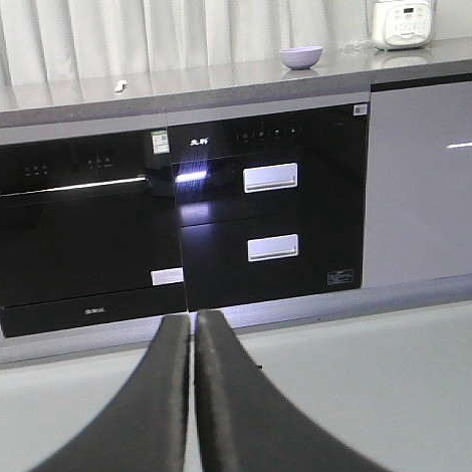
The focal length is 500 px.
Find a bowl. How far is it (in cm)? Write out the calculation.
Location: (300, 57)
Edges: (281, 58), (319, 58)
Apparent span = 319 - 281 = 38 px
Physical span ≈ 11.2 cm
Depth = focal length * physical span / apparent span = 500 * 11.2 / 38 = 147.4 cm
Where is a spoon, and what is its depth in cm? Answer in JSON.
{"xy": [119, 85], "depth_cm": 154.0}
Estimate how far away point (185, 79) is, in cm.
160.1
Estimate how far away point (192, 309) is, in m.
1.635
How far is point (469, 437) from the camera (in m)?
1.198
